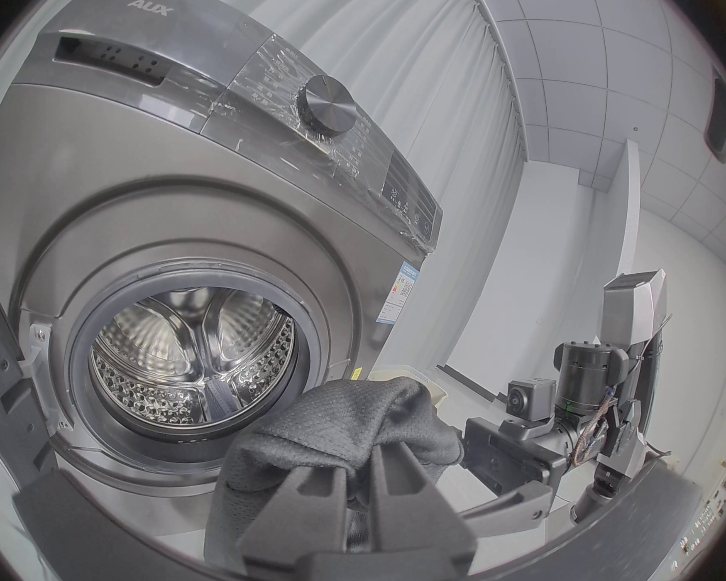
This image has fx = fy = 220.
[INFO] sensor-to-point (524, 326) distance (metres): 1.97
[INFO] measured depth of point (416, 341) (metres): 1.61
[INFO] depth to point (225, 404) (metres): 0.40
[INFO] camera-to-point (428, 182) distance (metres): 1.00
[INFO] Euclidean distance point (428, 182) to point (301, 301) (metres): 1.01
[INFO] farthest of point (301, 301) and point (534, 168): point (534, 168)
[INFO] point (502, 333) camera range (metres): 2.07
